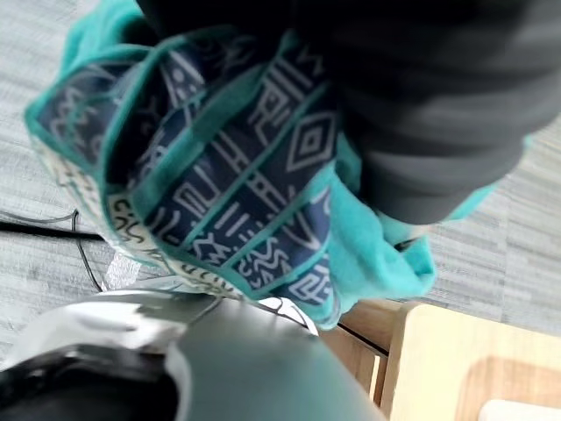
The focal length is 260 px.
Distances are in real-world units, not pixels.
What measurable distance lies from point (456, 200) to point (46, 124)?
10.5cm

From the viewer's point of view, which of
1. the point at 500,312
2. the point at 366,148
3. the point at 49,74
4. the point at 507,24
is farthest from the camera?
the point at 500,312

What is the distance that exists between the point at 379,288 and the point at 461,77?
0.191 feet

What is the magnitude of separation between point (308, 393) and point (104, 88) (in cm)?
8.6

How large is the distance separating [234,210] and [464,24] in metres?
0.057

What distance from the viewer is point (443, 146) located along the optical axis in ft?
0.203

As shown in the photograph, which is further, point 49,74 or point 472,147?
point 49,74

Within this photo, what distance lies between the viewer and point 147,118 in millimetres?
60

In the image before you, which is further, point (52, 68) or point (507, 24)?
point (52, 68)

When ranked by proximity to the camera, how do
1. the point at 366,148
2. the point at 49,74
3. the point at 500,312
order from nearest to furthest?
the point at 366,148 → the point at 49,74 → the point at 500,312

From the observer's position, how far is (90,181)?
0.211 ft

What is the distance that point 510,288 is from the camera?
950 mm

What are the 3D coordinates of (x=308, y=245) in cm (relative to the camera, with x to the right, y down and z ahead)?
(0.5, 0.7, 6.6)

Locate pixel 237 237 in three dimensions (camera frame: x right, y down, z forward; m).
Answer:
(-0.013, 0.005, 0.067)

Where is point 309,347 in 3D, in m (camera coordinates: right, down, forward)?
(0.007, 0.039, 0.081)

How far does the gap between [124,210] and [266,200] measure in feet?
0.120

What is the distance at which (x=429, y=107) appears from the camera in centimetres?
5.6

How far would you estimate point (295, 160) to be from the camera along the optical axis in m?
0.060

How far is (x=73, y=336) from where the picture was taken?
0.220ft

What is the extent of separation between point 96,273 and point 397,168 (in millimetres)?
765

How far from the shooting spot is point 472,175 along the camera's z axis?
6.8 centimetres

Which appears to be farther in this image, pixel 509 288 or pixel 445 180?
pixel 509 288

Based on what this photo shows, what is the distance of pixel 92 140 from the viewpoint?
6.0 cm
